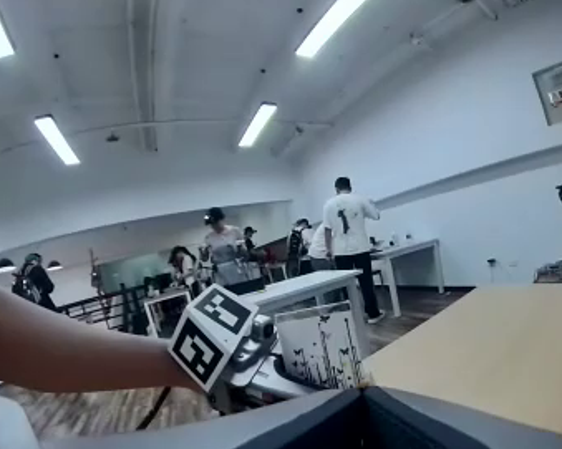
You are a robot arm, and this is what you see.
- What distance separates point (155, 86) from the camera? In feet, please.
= 10.8
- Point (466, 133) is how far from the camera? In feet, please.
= 7.4
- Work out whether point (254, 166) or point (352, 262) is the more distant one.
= point (254, 166)
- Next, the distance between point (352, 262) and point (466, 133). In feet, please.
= 6.5
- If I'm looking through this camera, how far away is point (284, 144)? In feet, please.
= 18.0
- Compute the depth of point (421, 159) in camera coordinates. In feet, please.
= 9.5
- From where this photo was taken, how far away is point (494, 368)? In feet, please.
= 0.8
